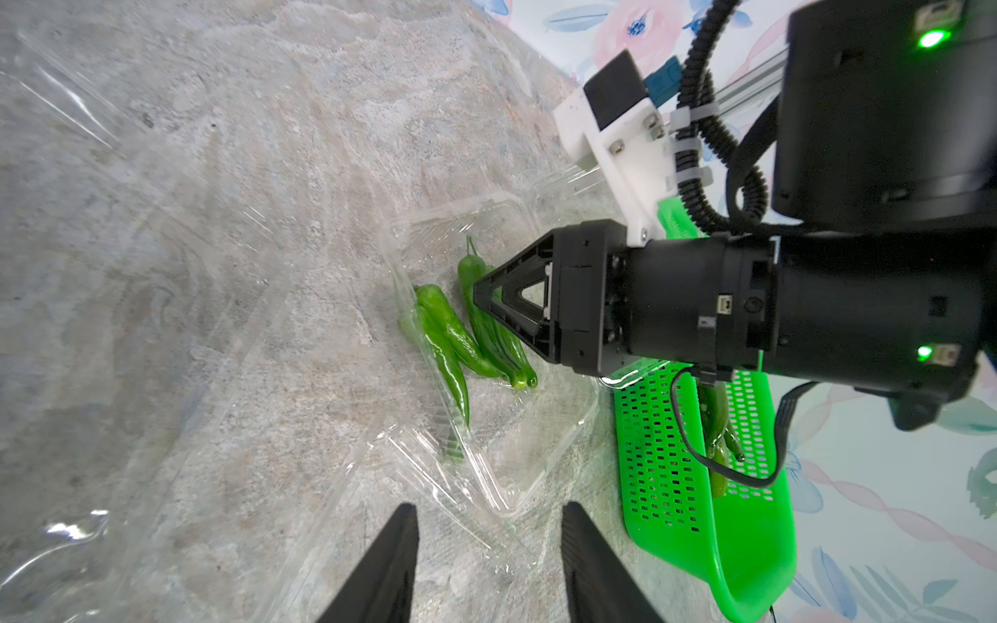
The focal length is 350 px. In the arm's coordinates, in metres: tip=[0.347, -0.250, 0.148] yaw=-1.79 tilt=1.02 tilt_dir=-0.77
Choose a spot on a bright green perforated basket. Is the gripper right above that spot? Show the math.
Bright green perforated basket: pixel (670, 431)
Spot straight below the gripper: (332, 481)
Offset right in the image ≈ 0.270 m
Offset up in the image ≈ 0.028 m
Image right, in the arm's axes = (cos(yaw), sin(yaw)) = (cos(-1.79), sin(-1.79)) = (-0.217, -0.976)
Image up, in the arm's axes = (-sin(yaw), cos(yaw)) = (0.976, -0.217)
Move = offset right · image right + offset up · image up = 0.270 · (-0.217, -0.976) + 0.028 · (0.976, -0.217) = (-0.031, -0.270) m
Goal = tip + move = (0.347, -0.250) + (-0.031, -0.270) = (0.316, -0.520) m
Distance to move = √((-0.031)² + (-0.270)²) = 0.272 m
Lined up (within 0.02 m)? 0.272 ≥ 0.02, so no
